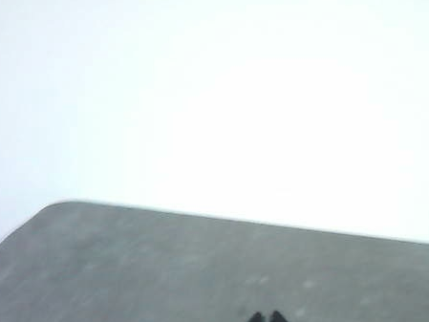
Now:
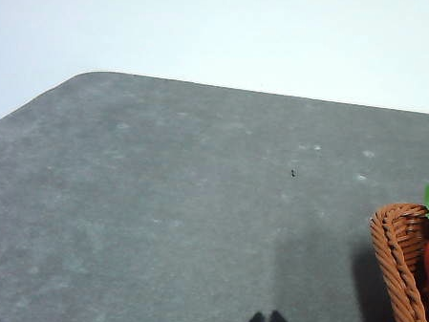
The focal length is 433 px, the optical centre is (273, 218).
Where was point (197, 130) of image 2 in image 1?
[157, 267]
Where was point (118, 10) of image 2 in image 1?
[89, 152]
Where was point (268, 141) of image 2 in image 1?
[221, 276]
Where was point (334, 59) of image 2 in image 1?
[279, 192]
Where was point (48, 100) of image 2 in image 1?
[20, 239]
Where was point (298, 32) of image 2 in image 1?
[248, 171]
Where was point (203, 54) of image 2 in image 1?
[164, 188]
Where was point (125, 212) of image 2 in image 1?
out of view
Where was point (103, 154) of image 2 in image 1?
[72, 301]
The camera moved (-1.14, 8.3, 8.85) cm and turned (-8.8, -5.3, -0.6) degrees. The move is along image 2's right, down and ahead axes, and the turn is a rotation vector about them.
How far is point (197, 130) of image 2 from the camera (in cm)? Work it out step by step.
Same point in image 1: (157, 267)
Lens distortion: small
Without the rotation = (157, 267) rotated by (8.8, 5.3, 0.6) degrees = (199, 199)
Disparity in y = 199 - 130 = 69 px
Pixels from centre = 199 - 218 = -19 px
Depth = (focal length · move down - pixels from centre · move ahead) / disparity = (433 · 8.3 - (-19) · 8.85) / 69 = (3593.9 - (-168.15)) / 69 = 3762.05 / 69 = 54.5 cm
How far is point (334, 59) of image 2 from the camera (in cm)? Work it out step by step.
Same point in image 1: (279, 192)
Lens distortion: small
Without the rotation = (279, 192) rotated by (8.8, 5.3, 0.6) degrees = (321, 124)
Disparity in y = 124 - 59 = 65 px
Pixels from centre = 124 - 218 = -94 px
Depth = (focal length · move down - pixels from centre · move ahead) / disparity = (433 · 8.3 - (-94) · 8.85) / 65 = (3593.9 - (-831.9)) / 65 = 4425.8 / 65 = 68.1 cm
